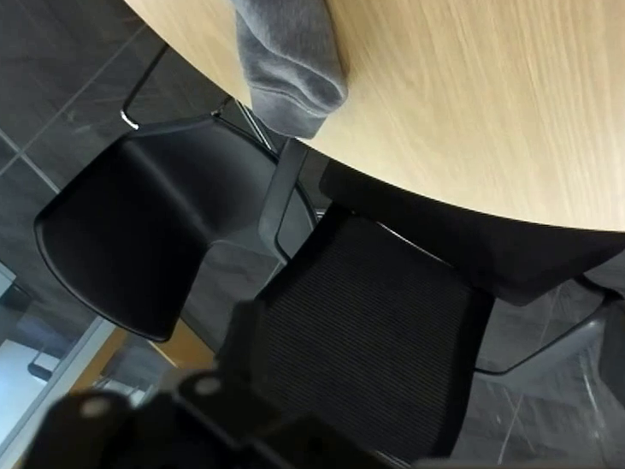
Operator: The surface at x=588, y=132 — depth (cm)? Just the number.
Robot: 52.8
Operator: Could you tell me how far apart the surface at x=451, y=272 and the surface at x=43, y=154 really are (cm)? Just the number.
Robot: 240.9
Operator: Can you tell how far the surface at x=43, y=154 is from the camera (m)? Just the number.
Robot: 3.053
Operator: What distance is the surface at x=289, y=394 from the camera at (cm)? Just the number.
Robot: 114.7
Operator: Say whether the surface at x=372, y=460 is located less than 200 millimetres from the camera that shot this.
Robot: Yes.
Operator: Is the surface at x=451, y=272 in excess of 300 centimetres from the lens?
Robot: No.
